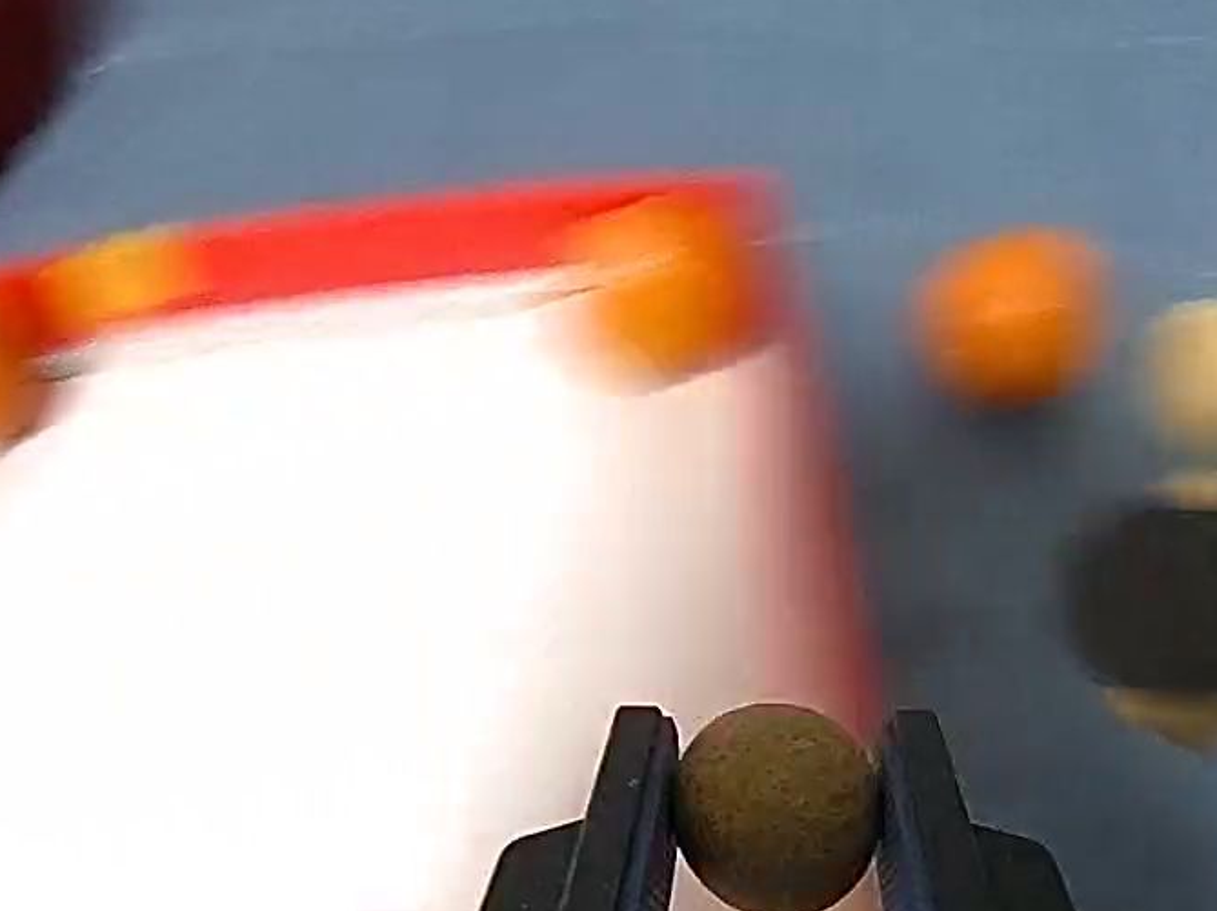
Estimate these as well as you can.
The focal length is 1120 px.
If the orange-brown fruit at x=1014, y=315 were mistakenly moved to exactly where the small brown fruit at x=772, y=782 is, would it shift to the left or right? left
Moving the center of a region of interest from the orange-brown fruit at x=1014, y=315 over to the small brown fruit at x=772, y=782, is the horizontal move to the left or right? left
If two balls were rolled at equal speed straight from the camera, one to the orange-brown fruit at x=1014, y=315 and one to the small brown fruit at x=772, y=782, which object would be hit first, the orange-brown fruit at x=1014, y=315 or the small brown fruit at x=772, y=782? the small brown fruit
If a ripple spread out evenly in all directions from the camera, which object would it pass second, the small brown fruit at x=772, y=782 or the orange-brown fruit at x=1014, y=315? the orange-brown fruit
